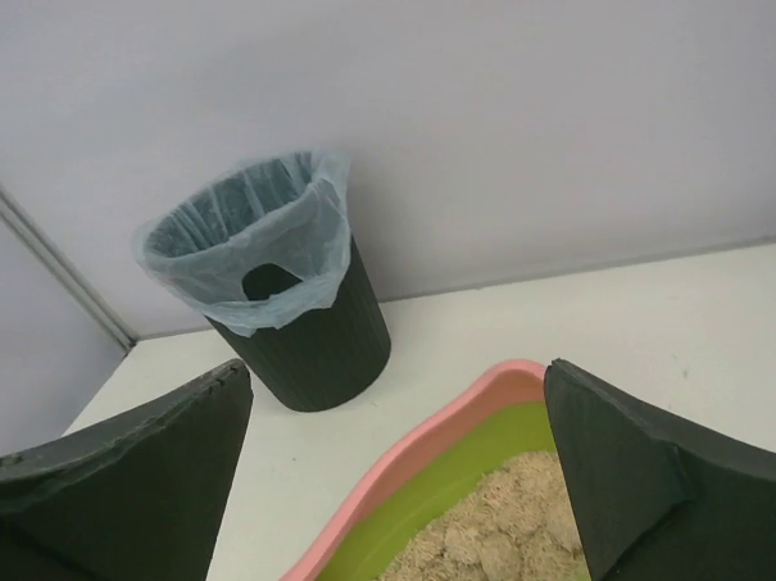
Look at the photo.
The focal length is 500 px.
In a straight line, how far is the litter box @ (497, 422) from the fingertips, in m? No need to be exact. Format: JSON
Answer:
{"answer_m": 0.33}
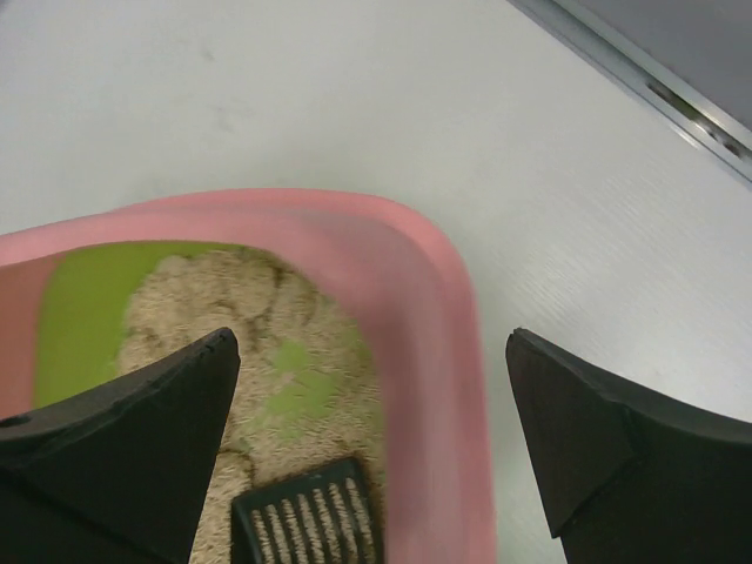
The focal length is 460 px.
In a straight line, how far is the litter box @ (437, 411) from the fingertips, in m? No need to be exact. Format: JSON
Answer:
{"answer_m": 0.16}
